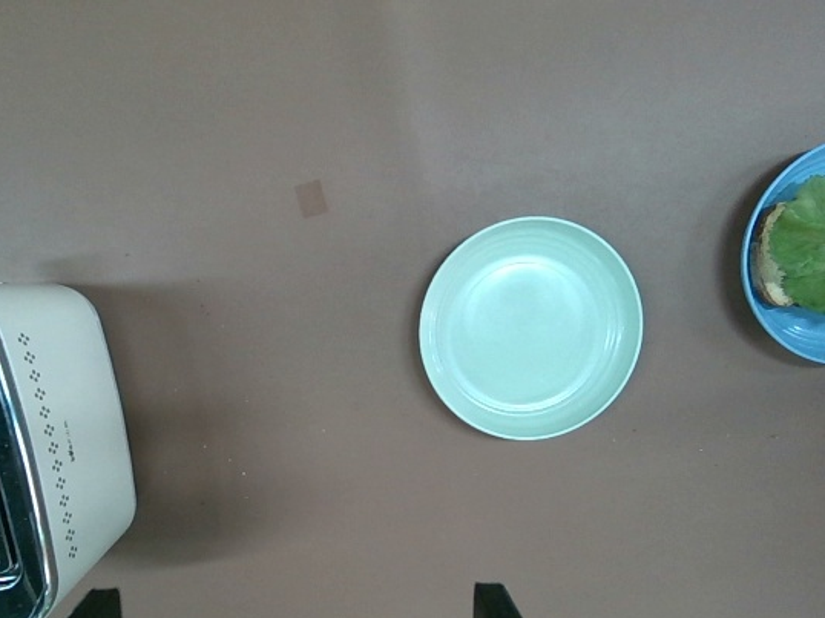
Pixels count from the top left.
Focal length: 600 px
is a 10 centimeters opening between the fingers too small for the green plate seen at (529, 318)?
(A) Yes
(B) No
A
To place the blue plate seen at (796, 328) at the green plate seen at (529, 318), which direction across the image would it travel, left or right?
(A) left
(B) right
A
